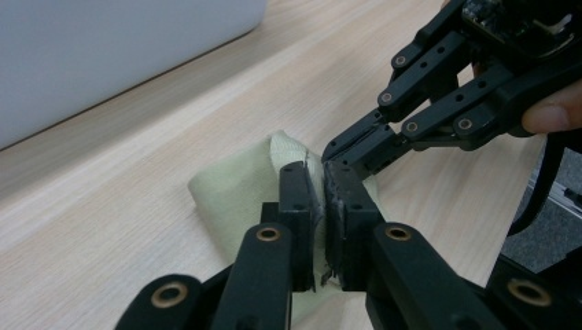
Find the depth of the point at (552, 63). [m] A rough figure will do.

0.11 meters.

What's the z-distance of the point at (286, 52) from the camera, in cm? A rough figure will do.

24 centimeters.

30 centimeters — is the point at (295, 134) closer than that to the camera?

Yes.

